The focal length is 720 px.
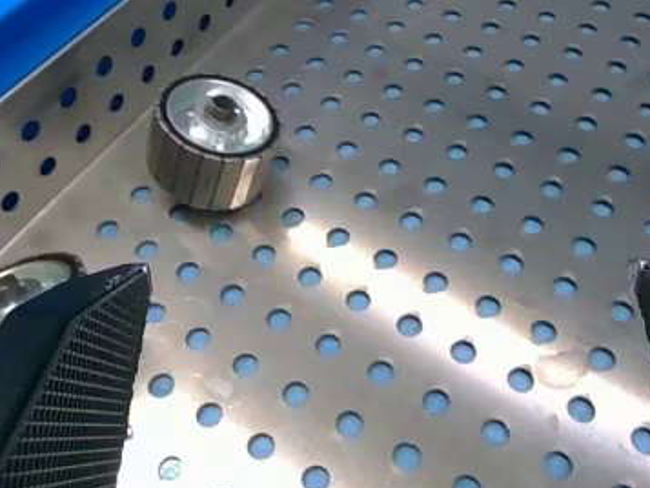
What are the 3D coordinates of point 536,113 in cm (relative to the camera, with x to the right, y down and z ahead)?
(7.2, -4.5, 24.7)

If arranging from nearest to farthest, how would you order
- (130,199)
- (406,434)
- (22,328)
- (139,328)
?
(22,328) < (139,328) < (406,434) < (130,199)

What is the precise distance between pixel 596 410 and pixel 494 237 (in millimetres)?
57

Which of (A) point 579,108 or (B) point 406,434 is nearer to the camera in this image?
(B) point 406,434

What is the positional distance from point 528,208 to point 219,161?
0.096 meters

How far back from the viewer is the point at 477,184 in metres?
0.229

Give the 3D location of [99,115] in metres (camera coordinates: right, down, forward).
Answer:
(-0.073, -0.041, 0.229)

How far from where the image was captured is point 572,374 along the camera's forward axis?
19.2 centimetres

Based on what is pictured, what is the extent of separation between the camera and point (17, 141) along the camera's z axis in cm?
20.2

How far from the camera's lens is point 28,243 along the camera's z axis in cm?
21.8

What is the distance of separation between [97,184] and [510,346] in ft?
0.446

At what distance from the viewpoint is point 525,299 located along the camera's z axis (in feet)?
0.673

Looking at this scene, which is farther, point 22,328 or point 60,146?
point 60,146

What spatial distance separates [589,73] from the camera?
25.8 cm

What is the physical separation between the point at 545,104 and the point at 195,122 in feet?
0.406

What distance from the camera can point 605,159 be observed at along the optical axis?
23.5 cm

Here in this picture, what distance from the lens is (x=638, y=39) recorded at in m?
0.269

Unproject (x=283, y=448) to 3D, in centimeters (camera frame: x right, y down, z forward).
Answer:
(-1.0, 5.0, 18.1)

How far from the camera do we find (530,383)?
0.192 metres

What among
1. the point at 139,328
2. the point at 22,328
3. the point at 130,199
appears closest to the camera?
the point at 22,328

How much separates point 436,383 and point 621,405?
0.047 meters

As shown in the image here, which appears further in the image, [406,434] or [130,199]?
[130,199]

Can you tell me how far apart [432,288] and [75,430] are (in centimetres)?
14.6
